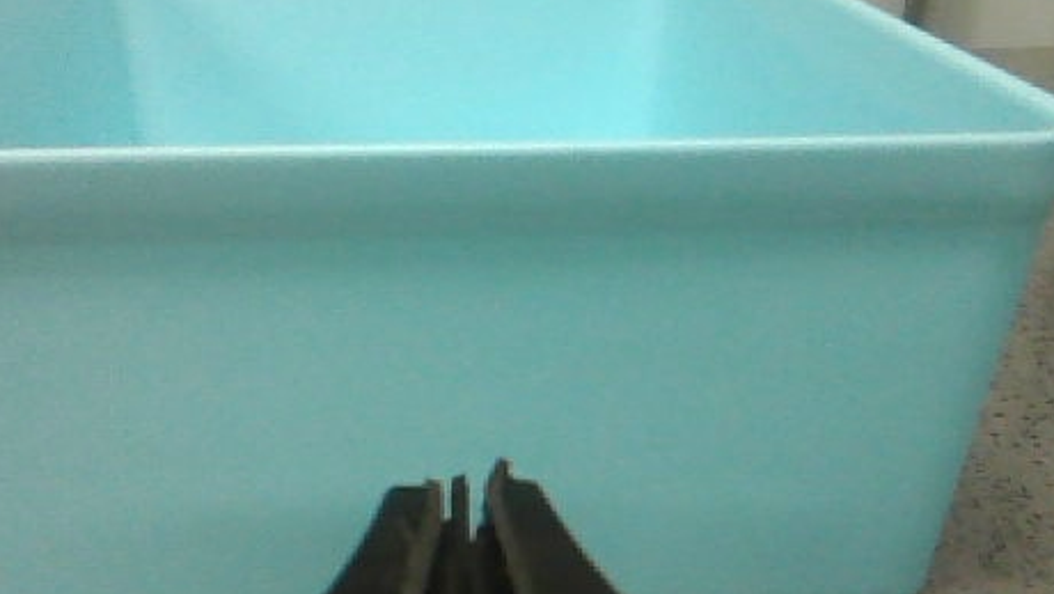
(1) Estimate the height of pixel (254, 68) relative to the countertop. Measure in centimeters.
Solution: approx. 4.2cm
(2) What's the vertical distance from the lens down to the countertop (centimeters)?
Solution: approx. 15.4cm
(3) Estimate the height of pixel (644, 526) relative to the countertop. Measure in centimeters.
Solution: approx. 2.7cm
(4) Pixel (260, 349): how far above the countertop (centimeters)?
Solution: approx. 6.7cm
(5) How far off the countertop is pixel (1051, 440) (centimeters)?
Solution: approx. 0.0cm
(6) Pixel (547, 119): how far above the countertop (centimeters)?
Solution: approx. 1.7cm
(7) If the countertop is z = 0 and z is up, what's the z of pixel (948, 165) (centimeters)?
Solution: approx. 9.8cm
